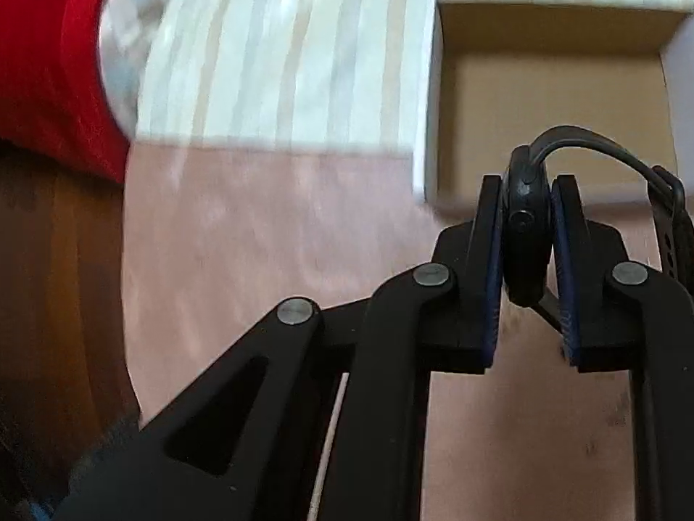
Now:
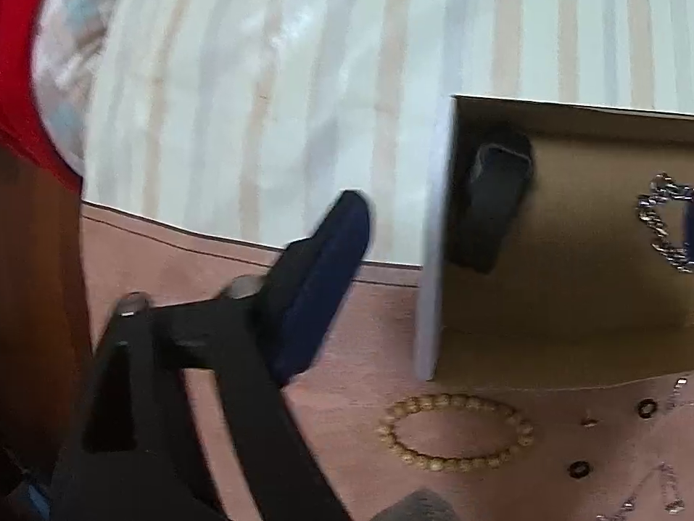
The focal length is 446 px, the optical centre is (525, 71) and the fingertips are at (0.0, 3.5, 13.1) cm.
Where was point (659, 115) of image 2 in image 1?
[592, 7]
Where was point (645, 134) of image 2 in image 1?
[592, 46]
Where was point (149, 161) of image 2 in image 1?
[200, 96]
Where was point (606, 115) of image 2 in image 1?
[547, 7]
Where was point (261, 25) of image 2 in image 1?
out of view
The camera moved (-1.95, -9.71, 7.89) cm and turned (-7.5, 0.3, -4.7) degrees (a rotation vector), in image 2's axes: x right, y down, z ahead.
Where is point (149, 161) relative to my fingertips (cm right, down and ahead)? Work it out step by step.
In image 1: (200, 96)
Lens distortion: too large to triangulate
Depth by eye ≈ 20.3 cm
Right of the camera ≈ -23.9 cm
Down from the camera ≈ 5.7 cm
From the fingertips = (right, down, depth) - fingertips = (-23.9, 5.7, 20.3) - (0.0, 3.5, 13.1) = (-23.9, 2.2, 7.2) cm
Between the fingers? no
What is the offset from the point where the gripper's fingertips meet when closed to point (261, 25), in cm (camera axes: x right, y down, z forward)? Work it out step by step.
In image 1: out of view, so can't triangulate
Depth by eye ≈ 23.8 cm
Right of the camera ≈ -16.2 cm
Down from the camera ≈ -2.9 cm
From the fingertips = (right, down, depth) - fingertips = (-16.2, -2.9, 23.8) - (0.0, 3.5, 13.1) = (-16.2, -6.4, 10.7) cm
Between the fingers? no
